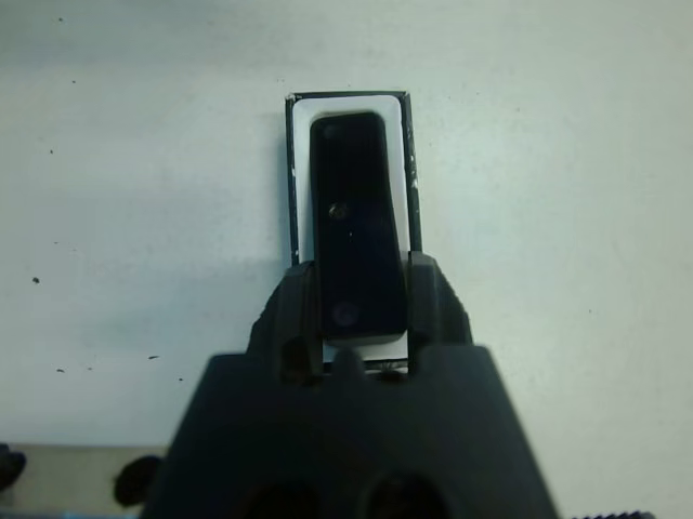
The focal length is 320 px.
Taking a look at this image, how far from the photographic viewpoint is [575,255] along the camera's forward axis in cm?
15.3

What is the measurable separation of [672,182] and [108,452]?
0.292m

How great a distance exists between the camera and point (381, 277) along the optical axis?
0.105 m

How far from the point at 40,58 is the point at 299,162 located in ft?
0.472

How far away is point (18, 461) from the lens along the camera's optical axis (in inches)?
4.98

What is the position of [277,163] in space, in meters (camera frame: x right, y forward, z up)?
(-0.037, 0.147, 0.052)

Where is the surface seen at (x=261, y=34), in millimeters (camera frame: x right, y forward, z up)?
(-46, 153, 117)

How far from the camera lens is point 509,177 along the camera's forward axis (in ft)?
0.507

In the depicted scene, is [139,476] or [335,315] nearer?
[335,315]

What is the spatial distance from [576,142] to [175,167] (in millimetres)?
192

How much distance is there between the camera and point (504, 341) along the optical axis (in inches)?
5.78

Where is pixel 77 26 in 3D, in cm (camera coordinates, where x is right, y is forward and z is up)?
(-13.6, 14.8, 12.2)

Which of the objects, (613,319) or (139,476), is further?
(613,319)

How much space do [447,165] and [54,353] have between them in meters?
0.192

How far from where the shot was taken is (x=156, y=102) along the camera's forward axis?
147 millimetres

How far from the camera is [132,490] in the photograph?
128 millimetres

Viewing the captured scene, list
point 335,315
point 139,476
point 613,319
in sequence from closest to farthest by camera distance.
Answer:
1. point 335,315
2. point 139,476
3. point 613,319

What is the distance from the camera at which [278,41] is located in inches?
6.03

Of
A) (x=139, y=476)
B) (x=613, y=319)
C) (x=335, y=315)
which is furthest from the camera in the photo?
(x=613, y=319)

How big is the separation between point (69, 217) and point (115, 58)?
78 mm

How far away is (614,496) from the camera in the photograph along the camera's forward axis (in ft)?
0.471

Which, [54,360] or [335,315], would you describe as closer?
[335,315]

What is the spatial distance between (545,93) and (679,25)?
0.348 ft
